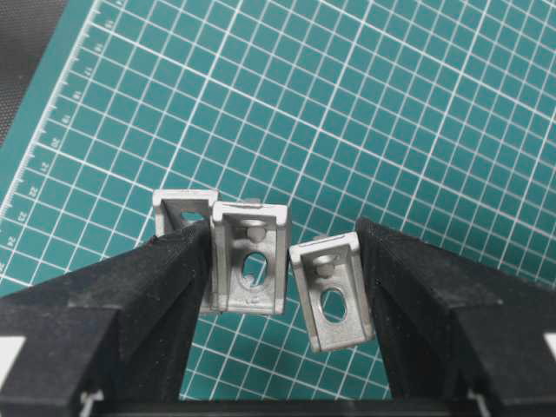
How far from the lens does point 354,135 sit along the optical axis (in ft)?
0.792

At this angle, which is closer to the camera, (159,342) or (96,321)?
(96,321)

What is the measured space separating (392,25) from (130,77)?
113 mm

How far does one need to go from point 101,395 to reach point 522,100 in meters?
0.235

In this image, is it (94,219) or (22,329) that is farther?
(94,219)

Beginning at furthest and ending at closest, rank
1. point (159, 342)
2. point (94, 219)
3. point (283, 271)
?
point (94, 219), point (283, 271), point (159, 342)

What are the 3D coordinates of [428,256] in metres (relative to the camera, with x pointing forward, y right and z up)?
(0.113, 0.031, -0.008)

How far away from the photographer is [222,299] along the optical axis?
5.86 inches

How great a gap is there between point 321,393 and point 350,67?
0.457 ft

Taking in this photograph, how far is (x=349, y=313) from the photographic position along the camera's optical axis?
0.156m

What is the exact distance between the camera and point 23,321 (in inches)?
3.27

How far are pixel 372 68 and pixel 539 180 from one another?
0.094 metres

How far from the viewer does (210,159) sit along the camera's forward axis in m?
0.229

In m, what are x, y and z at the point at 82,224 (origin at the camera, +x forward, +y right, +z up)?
(0.219, -0.075, -0.003)

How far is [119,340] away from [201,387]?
0.149m

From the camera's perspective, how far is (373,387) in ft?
0.797

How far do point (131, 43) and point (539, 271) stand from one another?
205mm

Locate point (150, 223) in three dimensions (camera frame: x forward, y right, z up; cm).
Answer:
(22.4, -4.9, -0.3)

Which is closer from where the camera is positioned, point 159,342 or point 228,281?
point 159,342

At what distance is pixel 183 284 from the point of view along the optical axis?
12.4 centimetres

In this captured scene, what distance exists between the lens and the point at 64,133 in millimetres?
216

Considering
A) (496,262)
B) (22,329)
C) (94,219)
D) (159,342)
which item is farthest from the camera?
(496,262)

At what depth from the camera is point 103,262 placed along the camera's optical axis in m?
0.114
